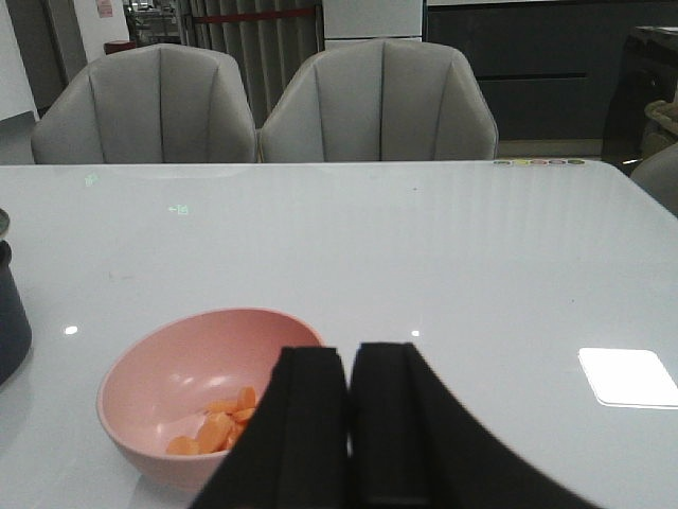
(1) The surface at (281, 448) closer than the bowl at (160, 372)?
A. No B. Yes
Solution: B
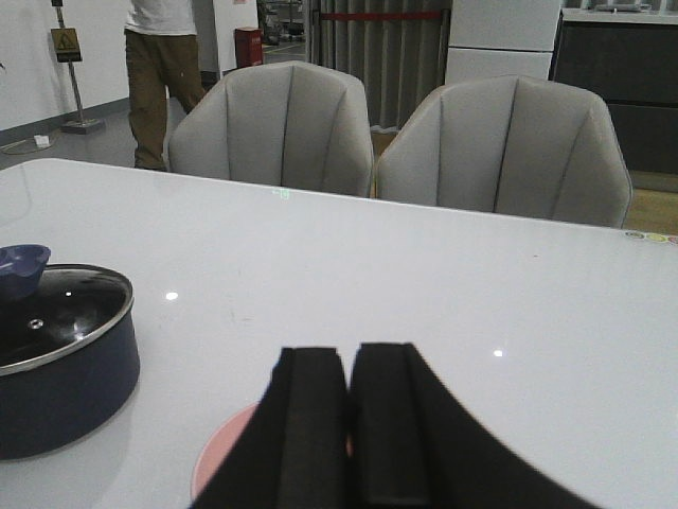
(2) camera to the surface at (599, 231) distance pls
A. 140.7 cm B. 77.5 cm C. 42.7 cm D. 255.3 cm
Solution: B
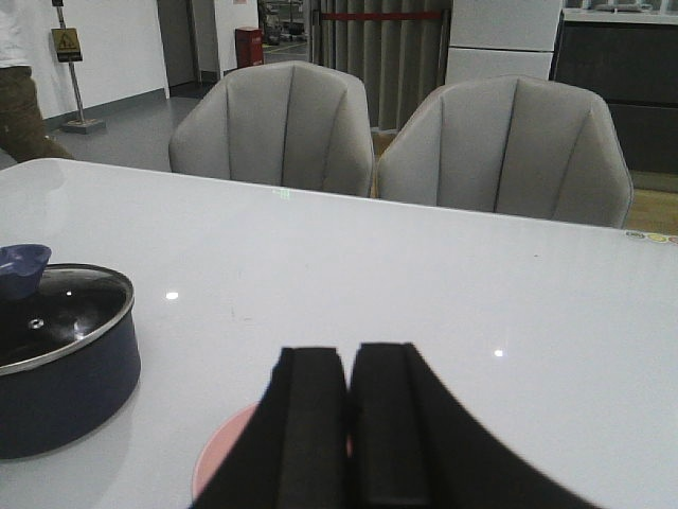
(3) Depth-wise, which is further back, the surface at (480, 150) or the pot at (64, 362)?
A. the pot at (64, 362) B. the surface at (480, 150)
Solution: B
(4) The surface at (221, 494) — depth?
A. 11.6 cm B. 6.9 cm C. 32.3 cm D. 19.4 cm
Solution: B
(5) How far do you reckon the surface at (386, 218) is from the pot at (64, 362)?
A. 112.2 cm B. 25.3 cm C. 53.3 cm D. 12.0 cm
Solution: C
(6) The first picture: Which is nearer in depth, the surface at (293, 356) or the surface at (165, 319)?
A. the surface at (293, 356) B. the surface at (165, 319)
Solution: A
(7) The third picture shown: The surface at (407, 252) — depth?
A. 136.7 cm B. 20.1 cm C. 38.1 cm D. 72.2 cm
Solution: D
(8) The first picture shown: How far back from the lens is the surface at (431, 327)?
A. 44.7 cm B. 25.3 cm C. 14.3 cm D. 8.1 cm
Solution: A
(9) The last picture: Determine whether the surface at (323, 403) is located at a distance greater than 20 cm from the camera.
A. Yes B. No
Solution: B
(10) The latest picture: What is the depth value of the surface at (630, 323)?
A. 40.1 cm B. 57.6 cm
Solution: B
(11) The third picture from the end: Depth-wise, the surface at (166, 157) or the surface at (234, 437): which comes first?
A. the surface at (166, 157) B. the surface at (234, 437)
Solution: B
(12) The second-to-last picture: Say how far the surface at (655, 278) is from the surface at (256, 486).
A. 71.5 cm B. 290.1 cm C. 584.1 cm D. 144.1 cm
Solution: A
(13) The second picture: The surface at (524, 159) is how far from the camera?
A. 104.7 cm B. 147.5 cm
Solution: A
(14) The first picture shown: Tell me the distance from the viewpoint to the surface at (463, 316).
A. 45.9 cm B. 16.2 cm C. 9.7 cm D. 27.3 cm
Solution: A
